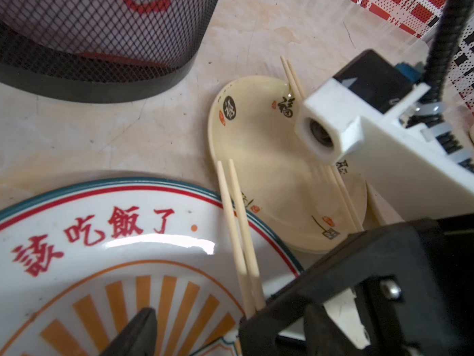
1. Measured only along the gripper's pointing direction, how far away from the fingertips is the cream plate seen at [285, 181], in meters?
Roughly 0.106 meters ahead of the tips.
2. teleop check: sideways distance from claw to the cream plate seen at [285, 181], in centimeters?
4.6 centimeters to the right, approximately.
